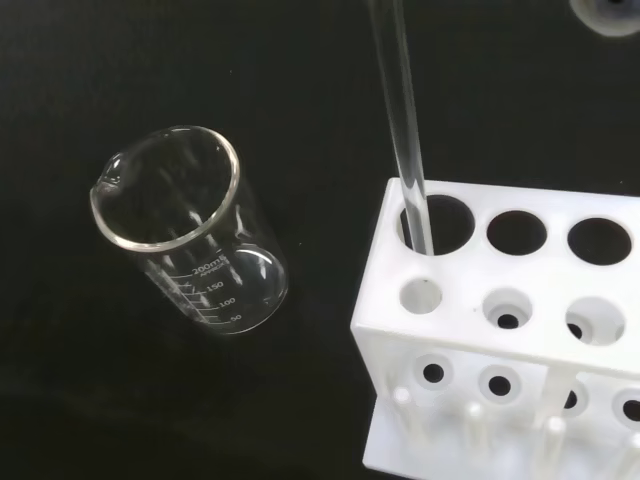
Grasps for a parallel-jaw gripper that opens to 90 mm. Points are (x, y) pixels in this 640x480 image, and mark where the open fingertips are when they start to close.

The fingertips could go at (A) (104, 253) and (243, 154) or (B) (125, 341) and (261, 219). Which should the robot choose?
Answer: A

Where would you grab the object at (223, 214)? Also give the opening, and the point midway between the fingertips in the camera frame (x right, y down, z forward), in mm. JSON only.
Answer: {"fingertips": [[108, 271], [267, 170]], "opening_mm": 90, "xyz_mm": [-64, -10, 297]}

